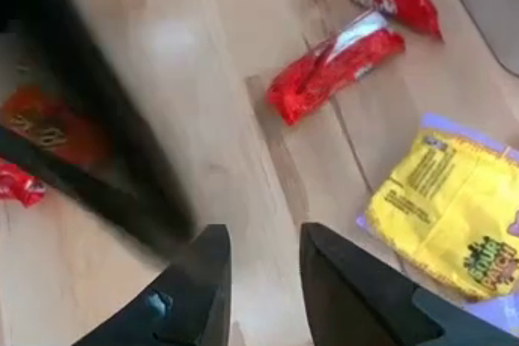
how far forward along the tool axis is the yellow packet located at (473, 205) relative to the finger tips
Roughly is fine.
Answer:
12 cm.
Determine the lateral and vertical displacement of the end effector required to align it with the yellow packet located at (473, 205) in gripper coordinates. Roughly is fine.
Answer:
It's 11 cm right and 4 cm down in the gripper's frame.
